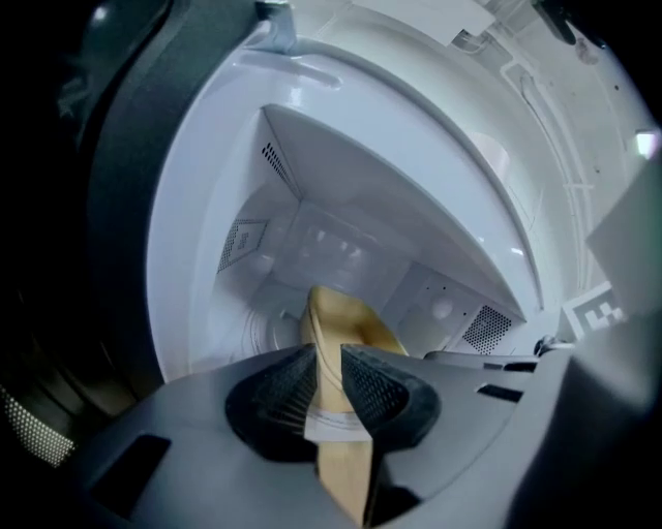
Quick one: depth of the surface at (x=359, y=245)? (Unit: cm) 33.2 centimeters
Quick one: depth of the surface at (x=338, y=247)? (Unit: cm) 33.0 centimeters
Quick one: depth of the surface at (x=358, y=408)? (Unit: cm) 8.2 centimeters
Quick one: depth of the surface at (x=392, y=288)? (Unit: cm) 38.0 centimeters
Quick one: depth of the surface at (x=465, y=241)? (Unit: cm) 6.6 centimeters
Quick one: depth of the surface at (x=386, y=341)? (Unit: cm) 17.4 centimeters
